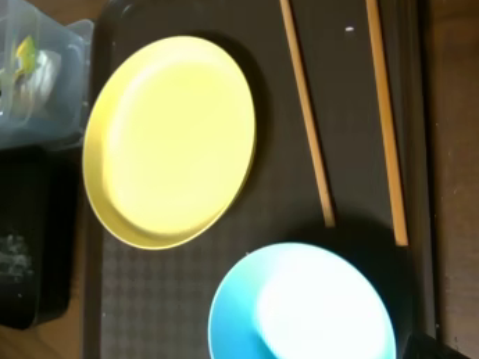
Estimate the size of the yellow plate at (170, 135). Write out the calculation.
Actual span ≈ 18.4 cm
Edge pixels: (146, 247), (192, 37)
Span in pixels = √((192 − 146)² + (247 − 37)²) = 215 px
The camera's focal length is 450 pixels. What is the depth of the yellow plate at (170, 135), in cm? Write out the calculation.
Distance = focal length × actual span ÷ span in pixels = 450 × 18.4 ÷ 215 = 38.5 cm
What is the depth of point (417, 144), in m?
0.286
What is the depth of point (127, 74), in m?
0.421
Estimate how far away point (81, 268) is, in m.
0.451
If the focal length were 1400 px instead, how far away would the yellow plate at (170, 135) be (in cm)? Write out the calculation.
Distance = focal length × actual span ÷ span in pixels = 1400 × 18.4 ÷ 215 = 119.8 cm
